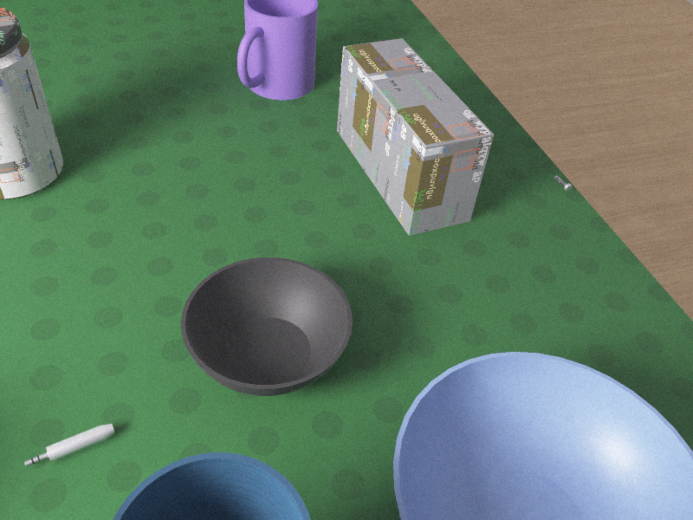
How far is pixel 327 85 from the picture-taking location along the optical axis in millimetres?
753

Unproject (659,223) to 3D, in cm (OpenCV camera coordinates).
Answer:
(91.1, -10.7, 191.3)

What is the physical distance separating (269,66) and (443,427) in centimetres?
44.1

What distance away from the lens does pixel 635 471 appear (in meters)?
0.408

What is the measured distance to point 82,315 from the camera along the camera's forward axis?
494 millimetres

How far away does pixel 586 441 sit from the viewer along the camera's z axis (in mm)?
427

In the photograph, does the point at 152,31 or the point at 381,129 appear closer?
the point at 381,129

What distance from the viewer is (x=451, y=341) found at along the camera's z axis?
0.503 metres

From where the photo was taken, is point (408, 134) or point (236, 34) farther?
point (236, 34)

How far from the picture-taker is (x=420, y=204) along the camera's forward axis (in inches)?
22.02

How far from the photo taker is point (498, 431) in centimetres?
43.5

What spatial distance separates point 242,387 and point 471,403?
148mm

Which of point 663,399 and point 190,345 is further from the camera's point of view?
point 663,399

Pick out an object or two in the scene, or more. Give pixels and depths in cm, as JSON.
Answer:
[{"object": "plug", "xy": [74, 444], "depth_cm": 41.1}, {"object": "bowl", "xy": [266, 325], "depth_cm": 49.5}]

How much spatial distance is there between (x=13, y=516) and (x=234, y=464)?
0.172 metres

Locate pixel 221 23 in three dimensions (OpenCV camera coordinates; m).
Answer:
(-0.160, -0.302, 0.841)

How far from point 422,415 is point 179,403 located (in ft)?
0.544

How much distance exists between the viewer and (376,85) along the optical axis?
1.887ft
